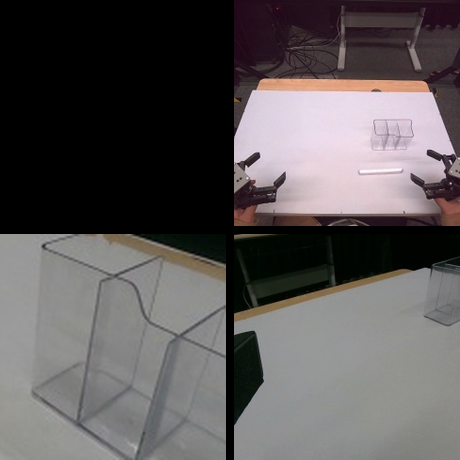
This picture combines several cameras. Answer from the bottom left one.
From where the picture was taken, the spot at x=221, y=425 is about 206 millimeters away.
From where the picture was taken, the spot at x=115, y=349 is about 225 millimeters away.
From where the picture was taken, the spot at x=205, y=387 is about 202 millimeters away.
From where the picture was taken, the spot at x=145, y=361 is about 216 millimeters away.
From where the picture was taken, the spot at x=100, y=377 is about 239 millimeters away.
From where the picture was taken, the spot at x=115, y=381 is about 233 millimeters away.
